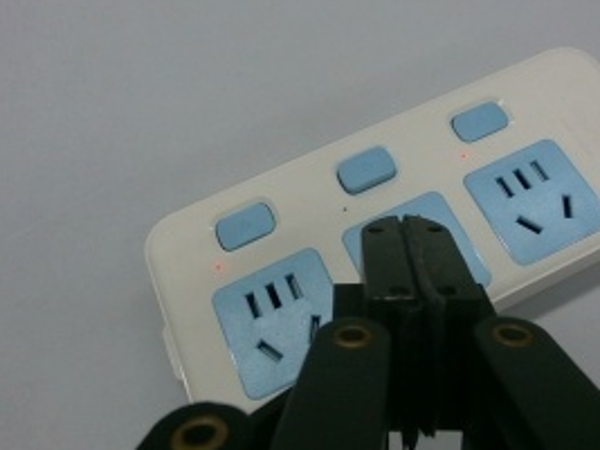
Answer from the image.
> Taking 30 cm as the threshold, is the surface at [82, 390] beyond it from the camera? Reply YES or NO.
NO
> Taking 6.6 cm as the threshold, is the white power strip at [425, 172] beyond it from the camera? Reply YES or NO.
YES
> Taking 29 cm as the threshold, is the surface at [526, 174] beyond it from the camera? Reply YES or NO.
NO
> Taking 33 cm as the threshold, is the surface at [21, 154] beyond it from the camera? Reply YES or NO.
NO
> Taking 6.8 cm as the threshold, is the surface at [459, 142] beyond it from the camera? Reply YES or NO.
YES
> Taking 7 cm as the threshold, is the surface at [335, 208] beyond it from the camera? Reply YES or NO.
YES
> Looking at this photo, what's the depth of the surface at [421, 28], in centimetres? Roughly is fine.
22
> How far would I have to move to get from the surface at [248, 320] to the white power strip at [425, 172] in a straight line, in centimetres? Roughly is fine.
7
